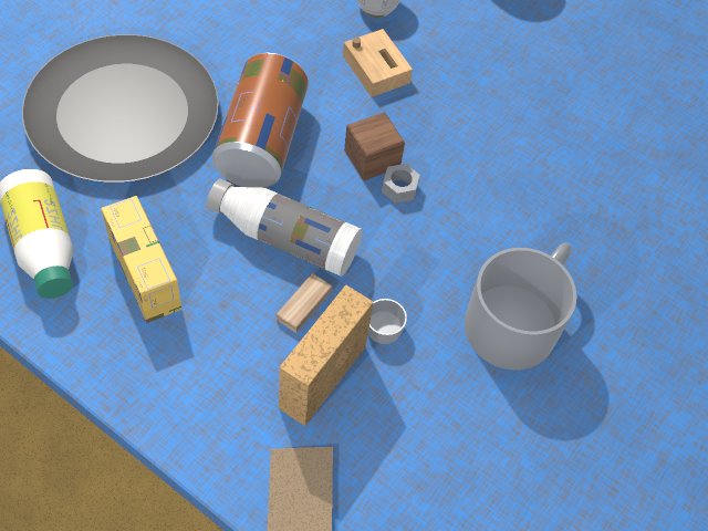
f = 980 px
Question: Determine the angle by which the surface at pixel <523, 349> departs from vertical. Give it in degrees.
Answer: 0 degrees.

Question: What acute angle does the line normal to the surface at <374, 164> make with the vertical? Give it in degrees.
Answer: 90 degrees.

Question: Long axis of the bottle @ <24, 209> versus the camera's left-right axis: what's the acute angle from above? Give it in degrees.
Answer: 67 degrees.

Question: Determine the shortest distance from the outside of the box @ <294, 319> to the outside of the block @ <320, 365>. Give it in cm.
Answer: 2.9 centimeters.

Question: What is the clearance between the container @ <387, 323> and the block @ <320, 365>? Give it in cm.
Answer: 0.7 centimeters.

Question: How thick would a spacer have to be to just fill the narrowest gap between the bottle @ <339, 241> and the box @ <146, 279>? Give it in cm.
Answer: 5.8 centimeters.

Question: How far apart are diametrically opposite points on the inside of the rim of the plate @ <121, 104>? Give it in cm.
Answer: 18.7 centimeters.

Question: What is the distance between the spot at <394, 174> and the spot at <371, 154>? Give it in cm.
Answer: 3.8 centimeters.

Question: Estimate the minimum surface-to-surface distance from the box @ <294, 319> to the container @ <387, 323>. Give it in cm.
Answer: 4.1 centimeters.

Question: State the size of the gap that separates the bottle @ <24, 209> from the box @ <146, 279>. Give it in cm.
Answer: 3.2 centimeters.

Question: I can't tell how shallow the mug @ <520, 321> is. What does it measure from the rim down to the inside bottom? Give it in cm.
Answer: 6.0 centimeters.

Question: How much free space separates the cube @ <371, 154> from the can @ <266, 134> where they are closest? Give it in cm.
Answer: 4.8 centimeters.

